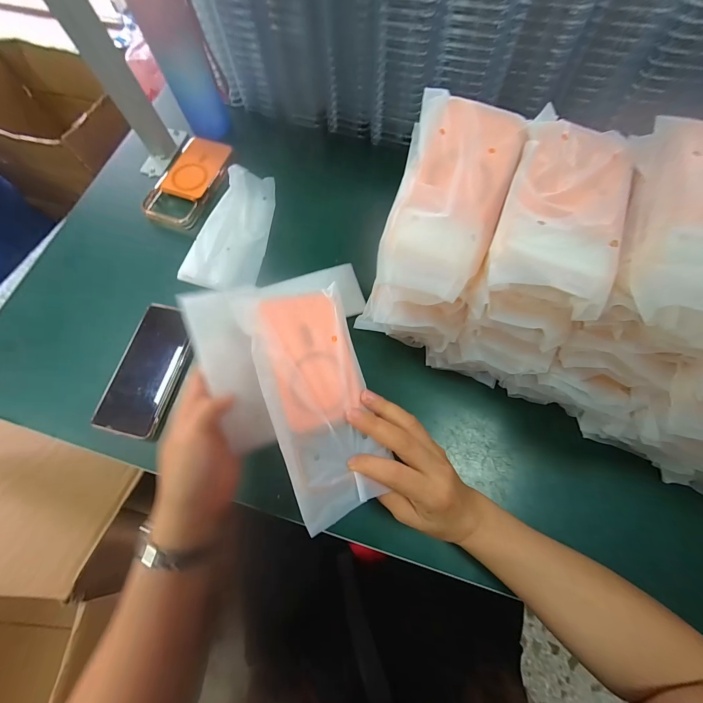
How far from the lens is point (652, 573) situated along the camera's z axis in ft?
1.36

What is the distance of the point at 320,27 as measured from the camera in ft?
1.29

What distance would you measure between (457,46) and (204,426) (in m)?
0.51

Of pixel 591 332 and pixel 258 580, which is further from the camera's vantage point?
pixel 258 580

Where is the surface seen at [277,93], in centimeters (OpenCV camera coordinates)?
(-11.7, -40.6, 47.2)

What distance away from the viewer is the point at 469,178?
25.2cm

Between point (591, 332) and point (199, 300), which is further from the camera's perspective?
point (199, 300)

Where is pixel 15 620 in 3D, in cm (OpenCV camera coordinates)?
(-68.6, 54.9, 61.3)

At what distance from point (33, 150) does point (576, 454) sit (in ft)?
6.15

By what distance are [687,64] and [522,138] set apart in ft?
0.81

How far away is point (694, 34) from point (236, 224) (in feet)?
1.77

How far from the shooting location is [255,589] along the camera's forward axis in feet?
1.47

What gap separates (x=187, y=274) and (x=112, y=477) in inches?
11.20

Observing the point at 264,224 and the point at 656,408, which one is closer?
the point at 656,408

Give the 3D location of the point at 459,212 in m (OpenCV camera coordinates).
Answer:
(0.086, -0.112, 0.241)

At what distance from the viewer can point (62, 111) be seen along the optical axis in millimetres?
1191

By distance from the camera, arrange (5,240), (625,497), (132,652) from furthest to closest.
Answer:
(5,240) → (625,497) → (132,652)

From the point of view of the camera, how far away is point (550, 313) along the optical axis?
0.23 m

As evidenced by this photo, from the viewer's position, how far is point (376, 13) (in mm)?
354

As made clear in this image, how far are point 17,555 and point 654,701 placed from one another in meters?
0.59

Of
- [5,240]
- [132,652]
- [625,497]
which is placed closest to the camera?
[132,652]

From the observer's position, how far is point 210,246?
1.349ft

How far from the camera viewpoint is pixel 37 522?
350mm
